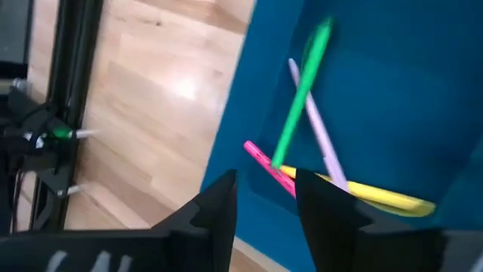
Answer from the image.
Measuring the pale pink pen located at (333, 165)'s sideways offset from the gripper along the camera's right-to-left axis, is it positive or negative?
Answer:
Negative
If the gripper swept sideways toward the pale pink pen located at (333, 165), which of its sides, right or left, would the gripper reach last, as seen from the camera?
Answer:
Right
